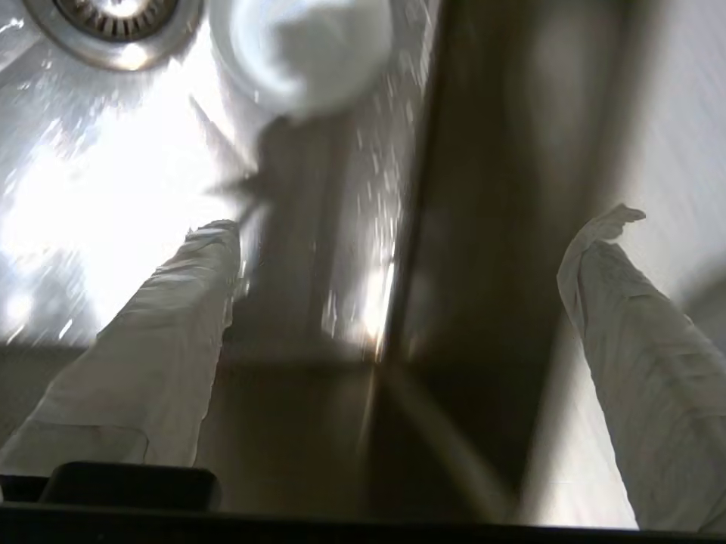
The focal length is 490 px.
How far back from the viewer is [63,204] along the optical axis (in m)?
0.352

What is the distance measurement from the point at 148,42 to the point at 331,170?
161 mm

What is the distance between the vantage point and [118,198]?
0.361 m

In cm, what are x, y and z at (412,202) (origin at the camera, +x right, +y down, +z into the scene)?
(4.1, -5.9, 41.0)

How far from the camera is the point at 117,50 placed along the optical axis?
34.4 centimetres

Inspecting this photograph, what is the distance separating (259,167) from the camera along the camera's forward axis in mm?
382

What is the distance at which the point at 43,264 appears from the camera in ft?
1.164

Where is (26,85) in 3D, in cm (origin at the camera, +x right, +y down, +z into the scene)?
(-23.4, -12.9, 33.3)

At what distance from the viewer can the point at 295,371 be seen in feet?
1.318

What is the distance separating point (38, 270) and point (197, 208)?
12.3cm

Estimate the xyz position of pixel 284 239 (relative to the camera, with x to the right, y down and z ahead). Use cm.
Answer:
(-6.3, -2.7, 39.5)

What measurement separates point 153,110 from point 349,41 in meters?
0.158

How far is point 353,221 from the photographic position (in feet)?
1.324

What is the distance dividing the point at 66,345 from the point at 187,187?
0.498ft

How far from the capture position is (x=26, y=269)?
13.87 inches

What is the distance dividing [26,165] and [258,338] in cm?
20.9

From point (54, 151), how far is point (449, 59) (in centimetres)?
30.2

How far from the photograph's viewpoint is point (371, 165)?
15.71 inches
